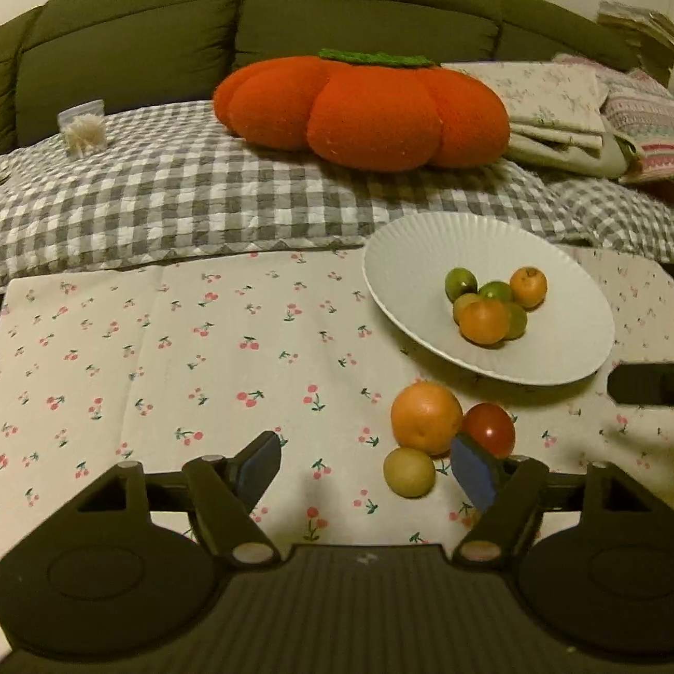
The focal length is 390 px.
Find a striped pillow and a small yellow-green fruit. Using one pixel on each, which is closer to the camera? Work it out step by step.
Striped pillow: pixel (667, 140), depth: about 45.4 cm
Small yellow-green fruit: pixel (409, 472), depth: about 19.3 cm
Compare the depths: 19.3 < 45.4
Answer: small yellow-green fruit
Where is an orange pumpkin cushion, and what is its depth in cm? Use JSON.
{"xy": [366, 109], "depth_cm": 30.0}
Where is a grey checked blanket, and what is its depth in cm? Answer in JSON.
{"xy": [164, 192], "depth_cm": 31.2}
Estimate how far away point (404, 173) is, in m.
0.385
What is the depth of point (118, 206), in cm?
29.8
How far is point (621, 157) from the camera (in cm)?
48.5
